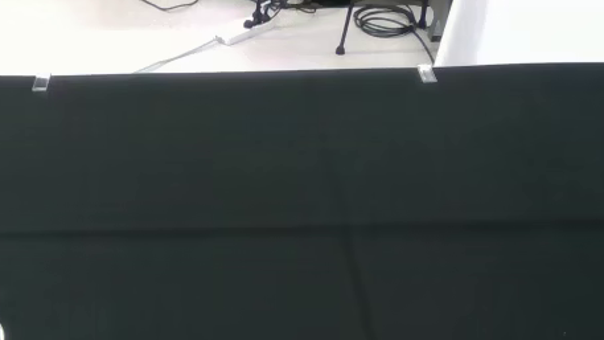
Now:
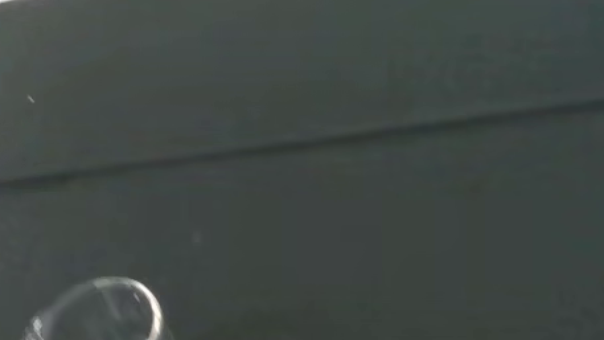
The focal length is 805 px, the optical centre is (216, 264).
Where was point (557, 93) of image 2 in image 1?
[247, 214]
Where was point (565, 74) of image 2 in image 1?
[252, 203]
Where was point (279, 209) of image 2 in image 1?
[63, 273]
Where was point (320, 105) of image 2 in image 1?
[93, 203]
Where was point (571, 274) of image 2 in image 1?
[248, 326]
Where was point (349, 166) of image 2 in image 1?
[114, 248]
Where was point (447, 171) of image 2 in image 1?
[178, 257]
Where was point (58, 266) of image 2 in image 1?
out of view
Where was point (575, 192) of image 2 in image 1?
[253, 277]
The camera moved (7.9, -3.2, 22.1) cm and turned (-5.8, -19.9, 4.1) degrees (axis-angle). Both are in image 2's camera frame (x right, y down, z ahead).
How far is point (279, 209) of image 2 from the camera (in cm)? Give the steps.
Same point in image 1: (63, 273)
Lens distortion: small
Corrected for the turn = (63, 273) rotated by (5.8, 19.9, -4.1) degrees = (344, 192)
Parallax in x = 344 - 279 = 65 px
Pixels from centre = 344 - 216 = 128 px
Depth = (focal length · move right - pixels from centre · move ahead) / parallax = (805 · 7.9 - 128 · 22.1) / 65 = (6359.5 - 2828.8) / 65 = 3530.7 / 65 = 54.3 cm
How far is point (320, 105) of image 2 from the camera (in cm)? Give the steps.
Same point in image 1: (93, 203)
Lens distortion: small
Corrected for the turn = (93, 203) rotated by (5.8, 19.9, -4.1) degrees = (369, 118)
Parallax in x = 369 - 320 = 49 px
Pixels from centre = 369 - 216 = 153 px
Depth = (focal length · move right - pixels from centre · move ahead) / parallax = (805 · 7.9 - 153 · 22.1) / 49 = (6359.5 - 3381.3) / 49 = 2978.2 / 49 = 60.8 cm
